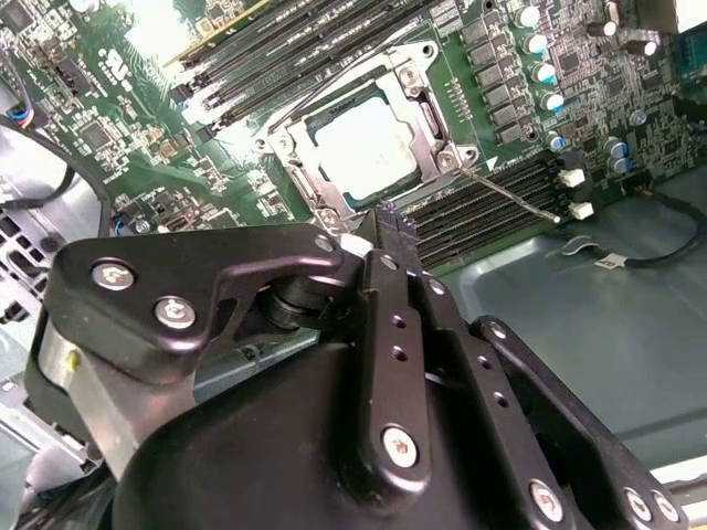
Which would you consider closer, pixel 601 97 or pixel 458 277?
pixel 601 97

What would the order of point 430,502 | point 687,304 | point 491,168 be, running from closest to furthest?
point 430,502 → point 687,304 → point 491,168

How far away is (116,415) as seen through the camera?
6.4 cm

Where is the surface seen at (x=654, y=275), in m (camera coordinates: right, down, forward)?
(0.136, 0.006, 0.195)

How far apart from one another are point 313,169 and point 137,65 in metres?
0.10

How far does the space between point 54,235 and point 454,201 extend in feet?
0.80

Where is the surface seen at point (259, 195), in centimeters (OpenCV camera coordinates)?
(-5.1, -3.7, 24.2)

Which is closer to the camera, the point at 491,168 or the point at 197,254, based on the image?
the point at 197,254

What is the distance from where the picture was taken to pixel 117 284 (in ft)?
0.23

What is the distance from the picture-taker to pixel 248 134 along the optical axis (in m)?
0.23

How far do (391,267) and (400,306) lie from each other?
2.0 centimetres

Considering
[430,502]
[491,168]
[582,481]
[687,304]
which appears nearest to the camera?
[430,502]

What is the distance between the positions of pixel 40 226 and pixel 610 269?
12.73 inches

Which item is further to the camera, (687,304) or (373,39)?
(373,39)

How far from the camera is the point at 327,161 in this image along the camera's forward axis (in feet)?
0.74

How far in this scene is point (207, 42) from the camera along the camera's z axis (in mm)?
200

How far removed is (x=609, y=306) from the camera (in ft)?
0.64

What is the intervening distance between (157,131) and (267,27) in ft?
0.26

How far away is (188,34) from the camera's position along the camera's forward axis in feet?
0.66

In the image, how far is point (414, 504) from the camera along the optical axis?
6.2 cm

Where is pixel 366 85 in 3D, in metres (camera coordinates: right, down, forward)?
(0.007, -0.084, 0.207)

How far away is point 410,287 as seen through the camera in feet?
0.40

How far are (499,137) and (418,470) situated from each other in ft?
0.65
